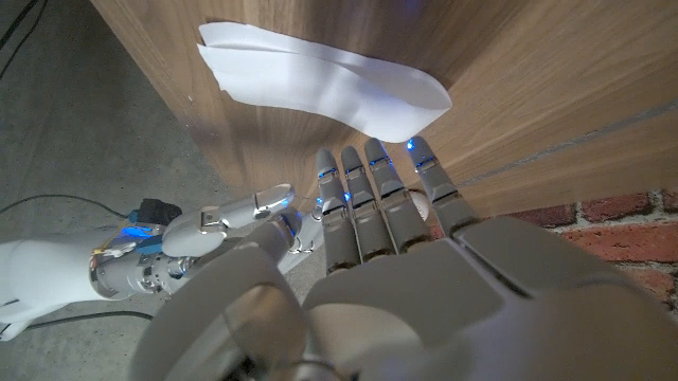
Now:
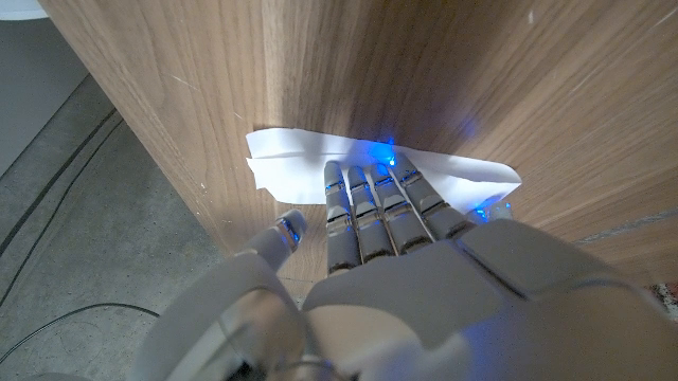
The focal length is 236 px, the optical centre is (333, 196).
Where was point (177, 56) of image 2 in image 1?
out of view
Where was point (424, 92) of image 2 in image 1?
out of view
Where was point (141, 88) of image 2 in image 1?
out of view
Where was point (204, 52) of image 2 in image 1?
out of view
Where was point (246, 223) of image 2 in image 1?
[233, 136]
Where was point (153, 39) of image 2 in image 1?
out of view
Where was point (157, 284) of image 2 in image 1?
[153, 195]
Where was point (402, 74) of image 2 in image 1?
out of view
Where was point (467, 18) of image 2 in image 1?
out of view
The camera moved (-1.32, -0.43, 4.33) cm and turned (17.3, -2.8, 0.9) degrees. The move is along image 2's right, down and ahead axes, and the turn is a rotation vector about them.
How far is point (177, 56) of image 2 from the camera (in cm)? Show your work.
In image 1: out of view, so can't triangulate
Estimated depth: about 12.0 cm
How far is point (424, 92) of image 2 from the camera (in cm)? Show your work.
In image 1: out of view, so can't triangulate
Estimated depth: about 12.2 cm
